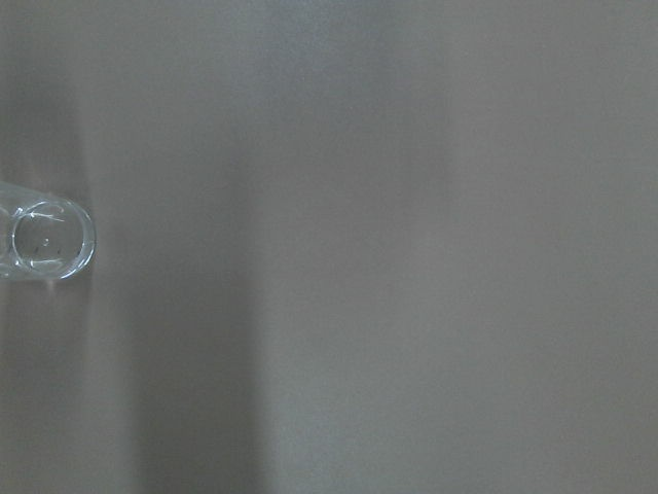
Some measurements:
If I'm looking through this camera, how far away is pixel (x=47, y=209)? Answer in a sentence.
The range from the camera to pixel (x=47, y=209) is 14 inches.
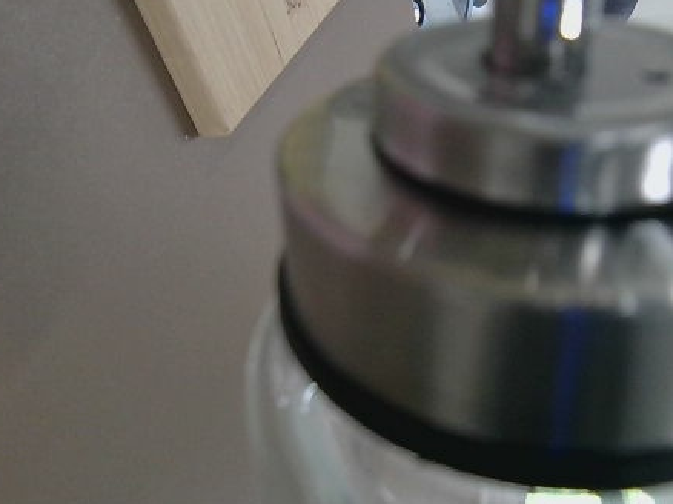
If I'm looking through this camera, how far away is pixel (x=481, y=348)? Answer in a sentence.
The range from the camera to pixel (x=481, y=348) is 11 inches.
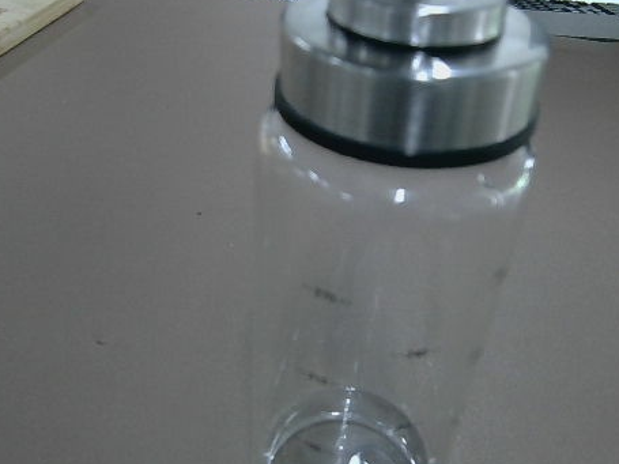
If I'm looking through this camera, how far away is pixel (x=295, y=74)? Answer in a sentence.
The range from the camera to pixel (x=295, y=74) is 4 inches.
